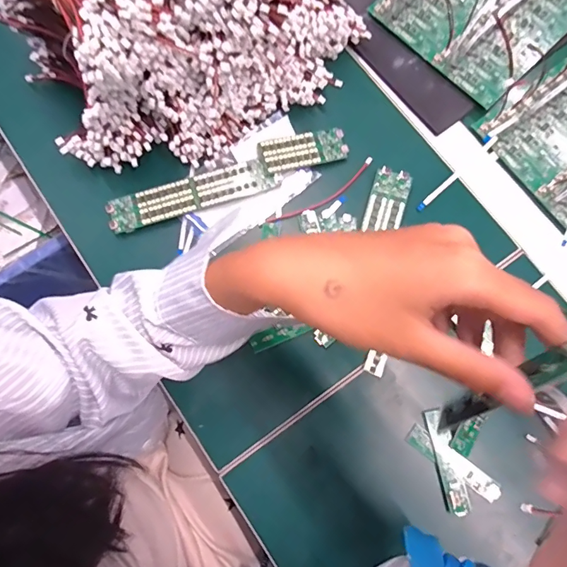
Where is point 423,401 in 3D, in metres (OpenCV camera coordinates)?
(0.125, 0.105, 0.383)

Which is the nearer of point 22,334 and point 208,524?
point 22,334

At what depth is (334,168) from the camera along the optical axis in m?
0.43

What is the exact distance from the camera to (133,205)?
415mm

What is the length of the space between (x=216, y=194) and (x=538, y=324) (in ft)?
1.02

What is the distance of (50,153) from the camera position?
16.15 inches

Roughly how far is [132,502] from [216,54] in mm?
421

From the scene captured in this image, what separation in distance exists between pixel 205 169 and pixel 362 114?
0.17 meters

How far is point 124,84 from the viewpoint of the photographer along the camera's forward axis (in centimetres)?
35.5

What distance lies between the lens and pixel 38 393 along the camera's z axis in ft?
0.83

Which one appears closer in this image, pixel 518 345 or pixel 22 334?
pixel 518 345

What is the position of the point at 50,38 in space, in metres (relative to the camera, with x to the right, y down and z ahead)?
(-0.210, -0.221, 0.390)

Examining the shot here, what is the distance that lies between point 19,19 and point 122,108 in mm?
115

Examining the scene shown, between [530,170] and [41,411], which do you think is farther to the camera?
[530,170]

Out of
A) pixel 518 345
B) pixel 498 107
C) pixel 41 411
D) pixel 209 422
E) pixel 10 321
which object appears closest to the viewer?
pixel 518 345

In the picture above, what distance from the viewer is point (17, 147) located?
1.380 ft

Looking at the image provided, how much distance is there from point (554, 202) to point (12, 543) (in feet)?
1.57

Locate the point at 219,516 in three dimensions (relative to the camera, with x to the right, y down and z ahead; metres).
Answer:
(-0.071, 0.257, 0.473)

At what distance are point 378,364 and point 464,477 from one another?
115 millimetres

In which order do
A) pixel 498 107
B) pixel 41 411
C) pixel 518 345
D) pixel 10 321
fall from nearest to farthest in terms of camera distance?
pixel 518 345 < pixel 41 411 < pixel 10 321 < pixel 498 107

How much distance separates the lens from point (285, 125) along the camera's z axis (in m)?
0.42

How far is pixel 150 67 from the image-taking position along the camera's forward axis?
0.35 meters

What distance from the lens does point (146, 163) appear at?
16.45 inches
